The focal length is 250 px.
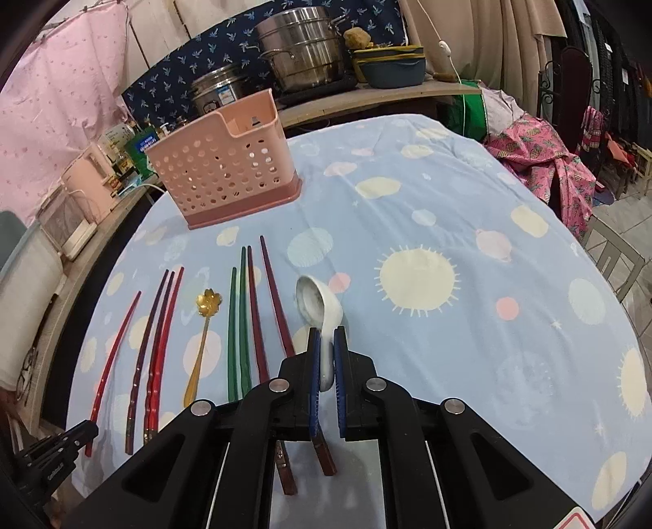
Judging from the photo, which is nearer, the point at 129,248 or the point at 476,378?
the point at 476,378

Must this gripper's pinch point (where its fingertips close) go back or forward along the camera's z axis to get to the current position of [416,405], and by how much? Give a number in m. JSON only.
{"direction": "back", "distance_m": 0.066}

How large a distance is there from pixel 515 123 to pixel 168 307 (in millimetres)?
1040

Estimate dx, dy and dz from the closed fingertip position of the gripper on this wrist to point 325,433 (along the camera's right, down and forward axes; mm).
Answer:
(-2, 63, 5)

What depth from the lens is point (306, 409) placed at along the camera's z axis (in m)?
0.07

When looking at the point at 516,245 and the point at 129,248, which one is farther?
the point at 129,248

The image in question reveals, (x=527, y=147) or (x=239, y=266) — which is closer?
(x=239, y=266)

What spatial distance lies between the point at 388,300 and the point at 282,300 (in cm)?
8.8

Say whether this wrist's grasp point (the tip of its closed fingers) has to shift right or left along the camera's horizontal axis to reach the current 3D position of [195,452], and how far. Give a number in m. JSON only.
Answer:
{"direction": "left", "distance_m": 0.033}

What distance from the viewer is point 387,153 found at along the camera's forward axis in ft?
1.12

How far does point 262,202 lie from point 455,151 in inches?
11.28

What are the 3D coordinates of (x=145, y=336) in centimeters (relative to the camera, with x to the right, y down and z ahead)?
(-20.5, 7.1, 22.3)

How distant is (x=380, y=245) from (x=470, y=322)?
102 mm

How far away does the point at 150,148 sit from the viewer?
242mm

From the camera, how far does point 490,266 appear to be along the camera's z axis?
17.7 cm

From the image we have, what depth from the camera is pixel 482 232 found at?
20.0cm

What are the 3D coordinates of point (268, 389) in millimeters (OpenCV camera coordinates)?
(-18, 35, 70)

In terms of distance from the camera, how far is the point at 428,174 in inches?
11.03

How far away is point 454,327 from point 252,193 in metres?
0.28

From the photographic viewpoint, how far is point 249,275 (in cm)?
24.0

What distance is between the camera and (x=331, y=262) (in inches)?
8.81

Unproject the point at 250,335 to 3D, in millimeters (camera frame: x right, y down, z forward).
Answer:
(-64, 51, 198)

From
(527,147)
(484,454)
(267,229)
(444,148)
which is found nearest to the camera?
(484,454)

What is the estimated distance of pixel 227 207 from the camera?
31.7cm

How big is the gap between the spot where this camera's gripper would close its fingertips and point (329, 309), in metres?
0.02

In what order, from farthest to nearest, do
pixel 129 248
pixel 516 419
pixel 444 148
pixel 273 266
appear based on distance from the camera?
pixel 129 248 > pixel 444 148 > pixel 273 266 > pixel 516 419

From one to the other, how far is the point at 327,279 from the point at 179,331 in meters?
0.16
